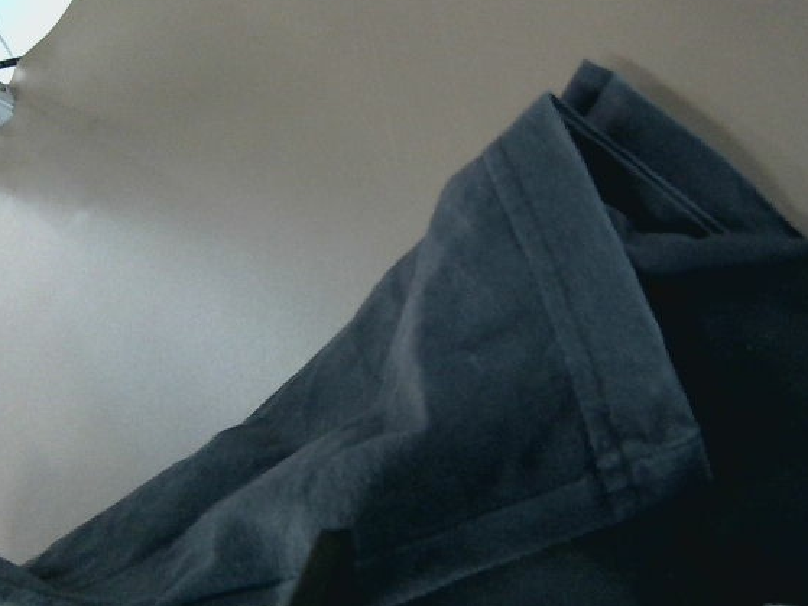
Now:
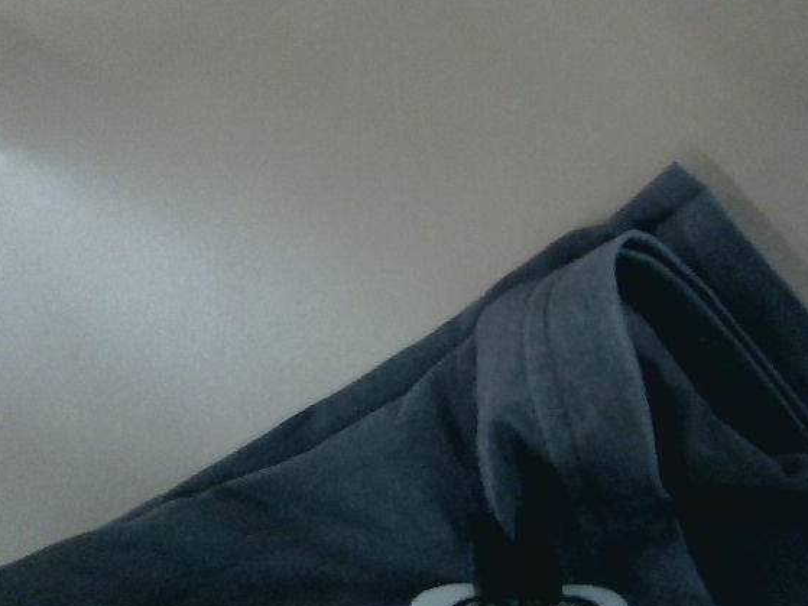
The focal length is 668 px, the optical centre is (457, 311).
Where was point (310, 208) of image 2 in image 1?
[301, 205]
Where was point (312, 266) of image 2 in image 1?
[308, 249]
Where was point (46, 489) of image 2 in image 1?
[121, 480]
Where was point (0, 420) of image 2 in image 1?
[81, 435]
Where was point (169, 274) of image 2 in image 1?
[199, 286]
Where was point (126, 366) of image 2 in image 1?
[172, 366]
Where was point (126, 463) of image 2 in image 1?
[180, 442]
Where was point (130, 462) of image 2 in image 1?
[183, 440]
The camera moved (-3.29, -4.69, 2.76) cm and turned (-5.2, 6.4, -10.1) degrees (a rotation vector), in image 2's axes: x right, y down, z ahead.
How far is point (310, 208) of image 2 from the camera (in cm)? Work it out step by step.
In image 1: (301, 205)
Lens distortion: small
Corrected for the turn = (301, 205) rotated by (5.2, -6.4, 10.1) degrees = (244, 103)
Disparity in y = 103 - 208 = -105 px
Pixels from centre = 103 - 311 = -208 px
Depth = (focal length * move down - pixels from centre * move ahead) / disparity = (668 * (-4.69) - (-208) * 2.76) / (-105) = (-3132.92 - (-574.08)) / (-105) = -2558.84 / (-105) = 24.4 cm
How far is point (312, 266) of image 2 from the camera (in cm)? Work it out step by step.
In image 1: (308, 249)
Lens distortion: small
Corrected for the turn = (308, 249) rotated by (5.2, -6.4, 10.1) degrees = (244, 151)
Disparity in y = 151 - 266 = -115 px
Pixels from centre = 151 - 311 = -160 px
Depth = (focal length * move down - pixels from centre * move ahead) / disparity = (668 * (-4.69) - (-160) * 2.76) / (-115) = (-3132.92 - (-441.6)) / (-115) = -2691.32 / (-115) = 23.4 cm
